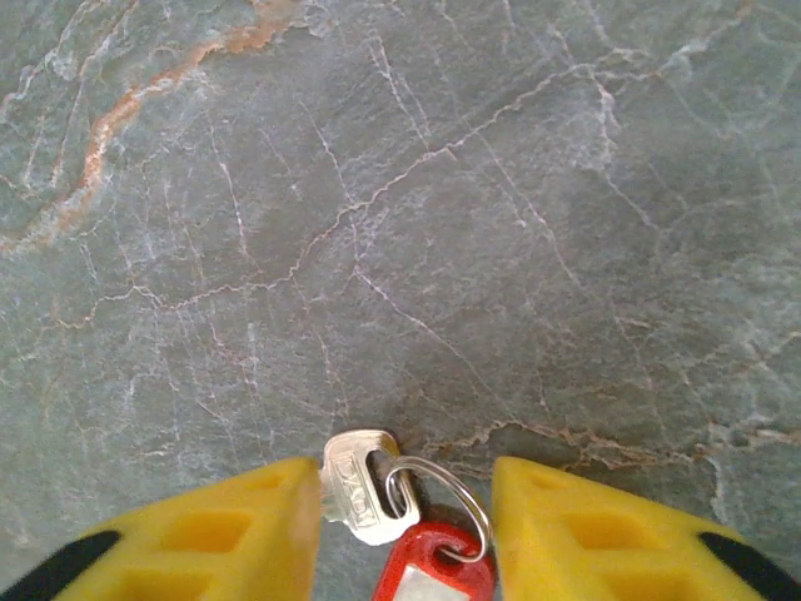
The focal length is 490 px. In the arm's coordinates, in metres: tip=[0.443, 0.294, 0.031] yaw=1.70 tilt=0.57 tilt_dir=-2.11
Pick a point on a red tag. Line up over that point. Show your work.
Red tag: pixel (418, 572)
Spot straight below the gripper: (425, 463)
Error right in the picture ~ -0.001 m
Error up in the picture ~ -0.024 m
Picture right, in the arm's axes = (cos(yaw), sin(yaw)) = (cos(1.70), sin(1.70)) = (-0.129, 0.992)
Picture up, in the arm's axes = (-sin(yaw), cos(yaw)) = (-0.992, -0.129)
Move = error right * picture right + error up * picture up = -0.001 * (-0.129, 0.992) + (-0.024) * (-0.992, -0.129) = (0.024, 0.002) m
New position = tip + move = (0.443, 0.294) + (0.024, 0.002) = (0.467, 0.296) m
Distance to move = sqrt(0.024**2 + 0.002**2) = 0.024 m
Lined up before the move (within 0.02 m)? 0.024 >= 0.02, so no
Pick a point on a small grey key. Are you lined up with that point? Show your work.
Small grey key: pixel (352, 501)
Spot straight below the gripper: (425, 463)
Error right in the picture ~ -0.018 m
Error up in the picture ~ -0.012 m
Picture right, in the arm's axes = (cos(yaw), sin(yaw)) = (cos(1.70), sin(1.70)) = (-0.129, 0.992)
Picture up, in the arm's axes = (-sin(yaw), cos(yaw)) = (-0.992, -0.129)
Move = error right * picture right + error up * picture up = -0.018 * (-0.129, 0.992) + (-0.012) * (-0.992, -0.129) = (0.014, -0.016) m
New position = tip + move = (0.443, 0.294) + (0.014, -0.016) = (0.457, 0.278) m
Distance to move = sqrt(0.014**2 + (-0.016)**2) = 0.021 m
Lined up (within 0.02 m)? 0.021 >= 0.02, so no
